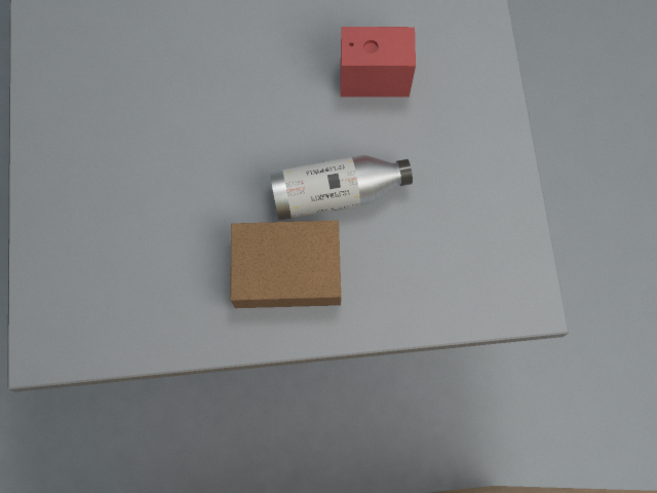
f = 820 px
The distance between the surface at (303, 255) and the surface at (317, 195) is 7.0 centimeters.
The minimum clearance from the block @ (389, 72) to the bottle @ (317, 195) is 9.0 centimeters.
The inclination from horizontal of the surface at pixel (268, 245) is 0 degrees.
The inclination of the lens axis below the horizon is 74 degrees.
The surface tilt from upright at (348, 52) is 90 degrees.
